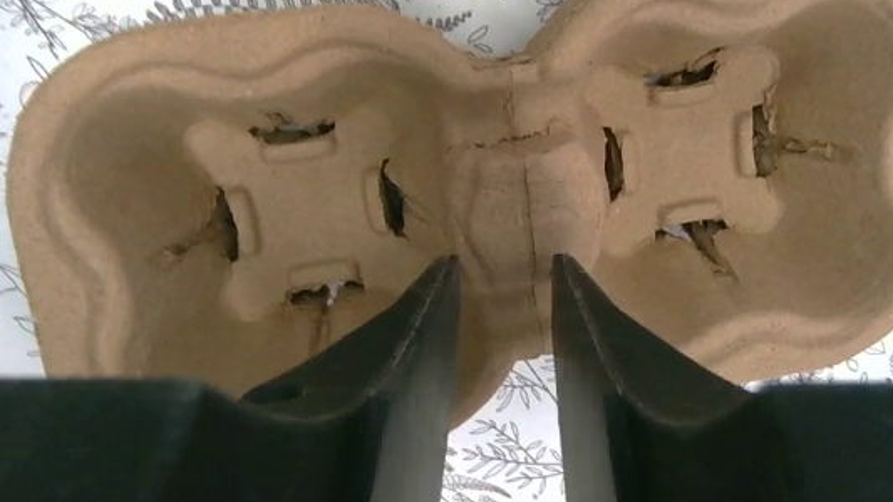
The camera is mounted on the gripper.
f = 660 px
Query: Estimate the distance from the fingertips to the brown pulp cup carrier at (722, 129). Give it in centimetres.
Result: 7.7 centimetres.
